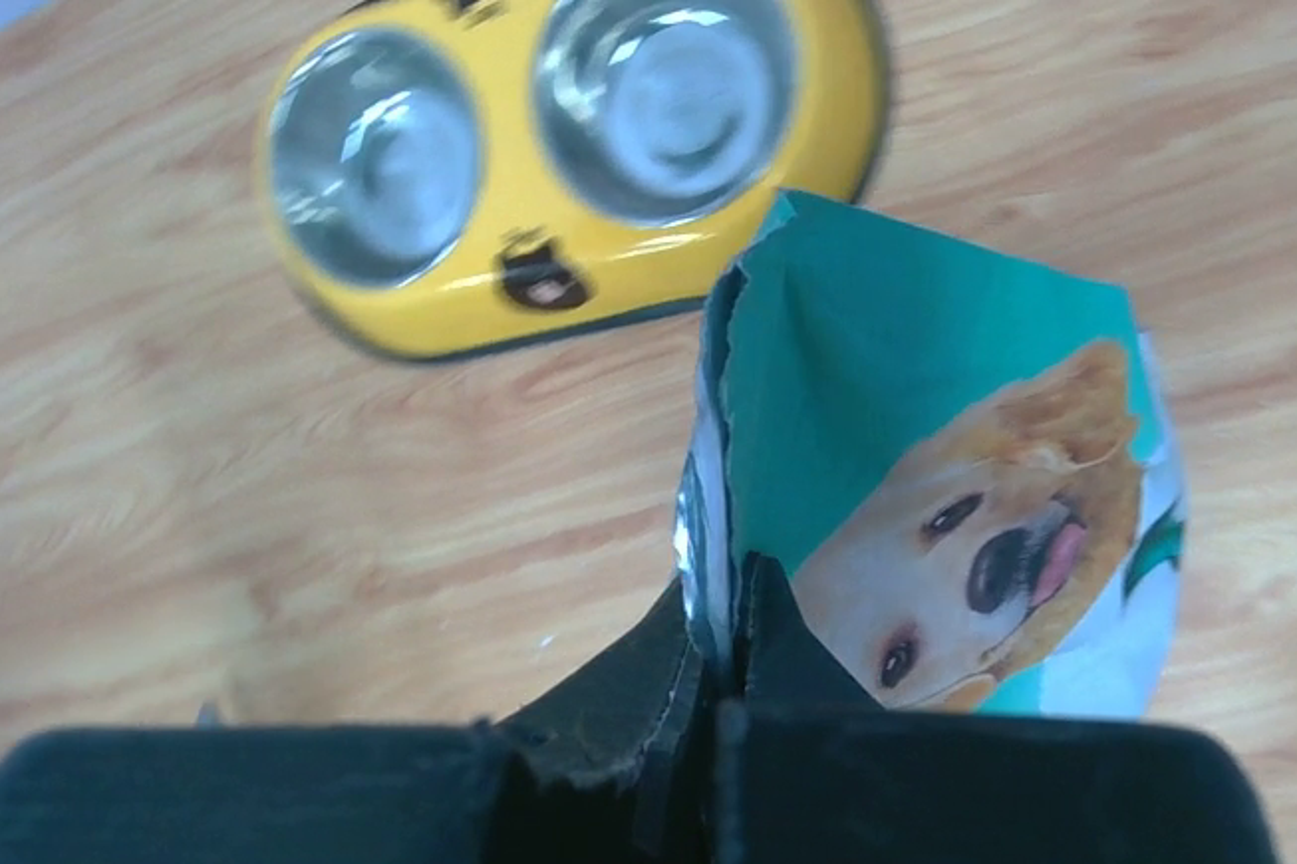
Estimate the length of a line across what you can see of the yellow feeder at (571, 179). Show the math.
Real size ≈ 34.4 cm
Edges: (257, 179), (864, 179)
Size in pixels = 864 − 257 = 607 px
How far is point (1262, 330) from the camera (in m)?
0.403
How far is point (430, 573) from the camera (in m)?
0.532
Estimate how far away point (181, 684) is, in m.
0.591
